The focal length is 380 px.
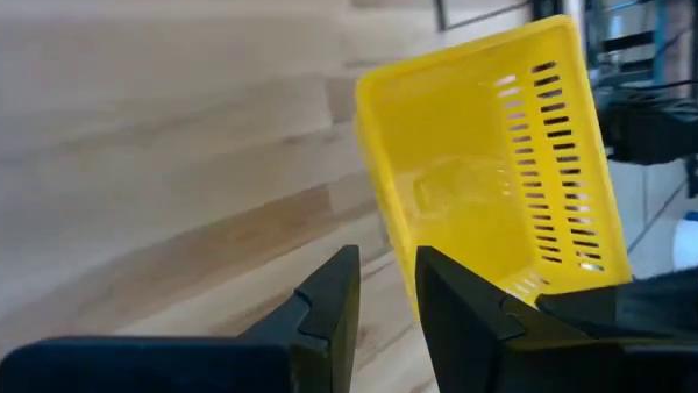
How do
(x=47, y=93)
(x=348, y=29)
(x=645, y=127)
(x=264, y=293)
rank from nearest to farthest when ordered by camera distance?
(x=47, y=93)
(x=264, y=293)
(x=348, y=29)
(x=645, y=127)

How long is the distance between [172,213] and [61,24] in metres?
0.118

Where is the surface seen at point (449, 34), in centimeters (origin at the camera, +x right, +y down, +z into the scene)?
(11.2, -18.0, 41.4)

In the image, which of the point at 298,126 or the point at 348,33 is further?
the point at 348,33

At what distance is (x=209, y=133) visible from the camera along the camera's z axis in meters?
0.258

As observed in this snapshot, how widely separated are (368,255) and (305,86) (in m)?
0.162

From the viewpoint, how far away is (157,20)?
0.233 metres

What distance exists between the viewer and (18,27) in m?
0.195

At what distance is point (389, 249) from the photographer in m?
0.374

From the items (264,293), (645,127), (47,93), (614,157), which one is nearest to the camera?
(47,93)

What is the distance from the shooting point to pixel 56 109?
20.6 cm

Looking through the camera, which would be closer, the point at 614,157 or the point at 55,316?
the point at 55,316

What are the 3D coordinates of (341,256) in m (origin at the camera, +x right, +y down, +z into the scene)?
(-0.002, 0.015, 0.097)

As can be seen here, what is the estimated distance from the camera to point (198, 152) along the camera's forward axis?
0.254 m

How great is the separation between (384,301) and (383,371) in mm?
73

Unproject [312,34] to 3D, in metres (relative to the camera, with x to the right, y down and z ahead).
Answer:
(-0.029, -0.130, 0.303)

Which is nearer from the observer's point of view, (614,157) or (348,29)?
(348,29)

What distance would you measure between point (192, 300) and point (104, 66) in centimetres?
15.4

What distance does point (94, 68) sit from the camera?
0.216 metres

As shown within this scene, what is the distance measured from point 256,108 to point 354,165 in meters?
0.101

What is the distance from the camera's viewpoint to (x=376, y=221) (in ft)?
1.184

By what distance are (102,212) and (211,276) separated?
0.079 meters

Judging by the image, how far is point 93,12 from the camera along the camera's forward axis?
21.4 cm
